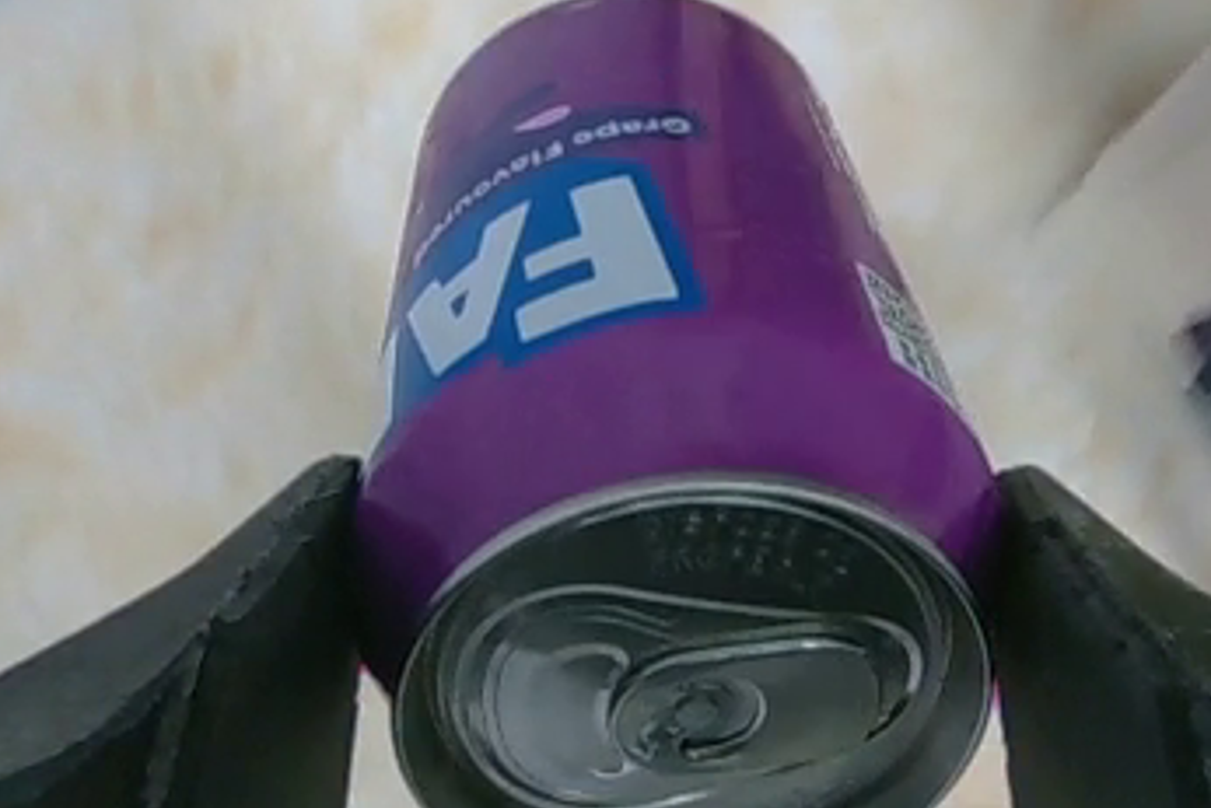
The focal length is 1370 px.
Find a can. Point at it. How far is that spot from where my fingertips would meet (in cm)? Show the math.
Where the fingertips would meet: at (691, 504), depth: about 14.9 cm
Can: at (677, 515), depth: about 11.1 cm
Forward = object depth - fingertip depth = 11.1 - 14.9 = -3.8 cm
Right of the fingertips: about -0.1 cm
Down from the fingertips: about -0.4 cm
Distance = sqrt(forward^2 + right^2 + down^2) = sqrt((-3.8)^2 + (-0.1)^2 + (-0.4)^2) = 3.8 cm
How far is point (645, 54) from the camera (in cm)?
16.7
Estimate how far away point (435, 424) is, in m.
0.123
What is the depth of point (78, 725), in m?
0.083
